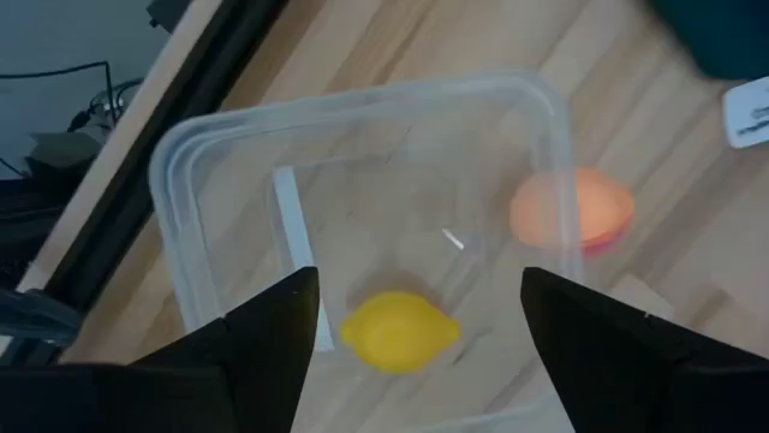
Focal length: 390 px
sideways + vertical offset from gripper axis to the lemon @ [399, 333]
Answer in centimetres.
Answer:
0.4 left, then 6.9 down
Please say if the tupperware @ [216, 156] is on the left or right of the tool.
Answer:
left
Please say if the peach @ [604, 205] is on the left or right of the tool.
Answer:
right
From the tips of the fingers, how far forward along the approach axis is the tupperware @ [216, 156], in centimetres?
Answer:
12.1
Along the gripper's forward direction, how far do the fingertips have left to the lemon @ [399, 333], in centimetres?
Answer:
7.4
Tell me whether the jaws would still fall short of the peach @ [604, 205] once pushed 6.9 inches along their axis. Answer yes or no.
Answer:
No
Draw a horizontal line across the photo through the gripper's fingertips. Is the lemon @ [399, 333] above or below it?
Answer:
Below
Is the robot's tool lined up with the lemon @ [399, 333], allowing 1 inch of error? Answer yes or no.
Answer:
No
